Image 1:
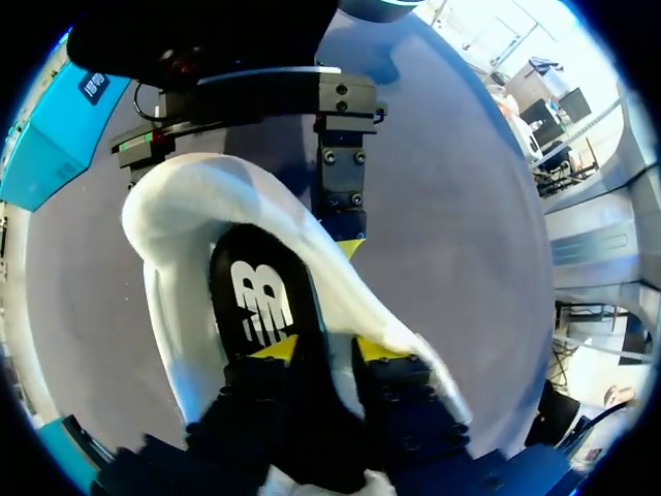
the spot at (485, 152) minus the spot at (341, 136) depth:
4.6 inches
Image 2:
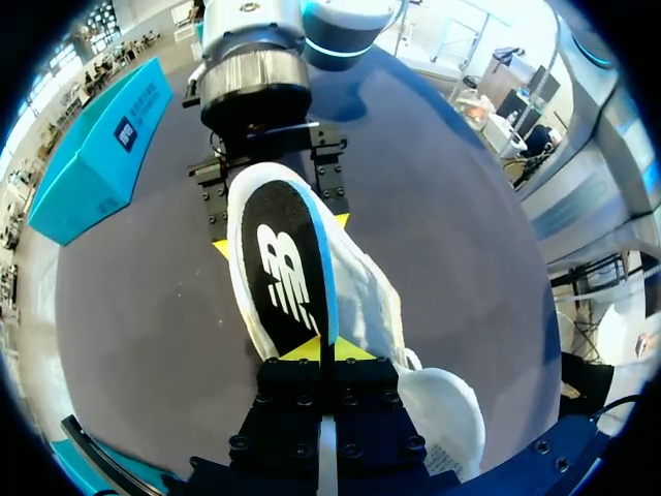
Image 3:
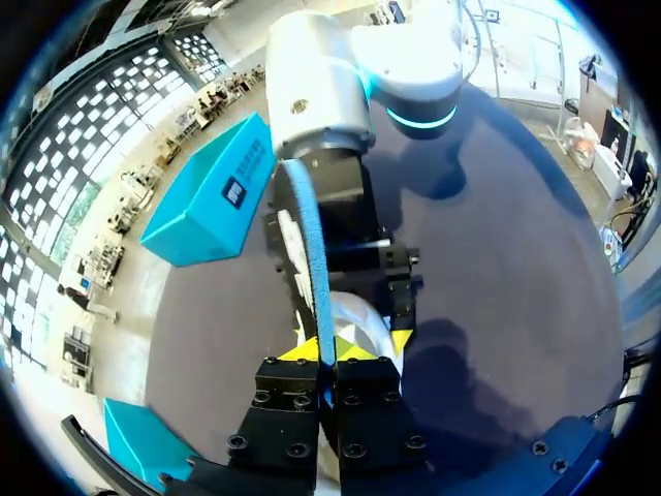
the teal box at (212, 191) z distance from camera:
13.8 inches
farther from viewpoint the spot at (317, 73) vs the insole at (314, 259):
the spot at (317, 73)
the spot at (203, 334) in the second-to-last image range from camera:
7.5 inches
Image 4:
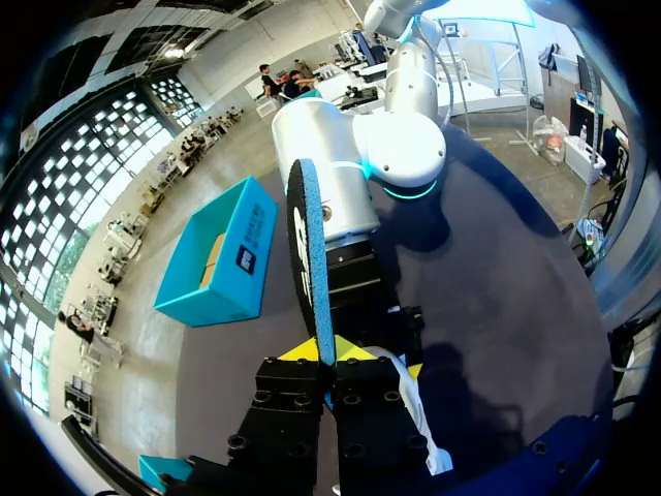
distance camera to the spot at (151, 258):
151.7 inches
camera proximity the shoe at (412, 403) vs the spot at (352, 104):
the shoe at (412, 403)
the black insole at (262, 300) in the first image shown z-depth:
4.3 inches
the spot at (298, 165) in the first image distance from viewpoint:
6.5 inches
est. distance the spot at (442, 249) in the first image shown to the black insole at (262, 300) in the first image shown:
5.9 inches
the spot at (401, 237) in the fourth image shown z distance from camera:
15.8 inches
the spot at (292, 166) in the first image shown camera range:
6.5 inches
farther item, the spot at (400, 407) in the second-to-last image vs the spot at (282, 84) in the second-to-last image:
the spot at (282, 84) in the second-to-last image
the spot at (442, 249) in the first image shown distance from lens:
6.8 inches
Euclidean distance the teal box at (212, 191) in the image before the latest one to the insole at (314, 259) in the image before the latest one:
14.1 inches
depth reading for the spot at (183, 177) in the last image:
270.1 inches
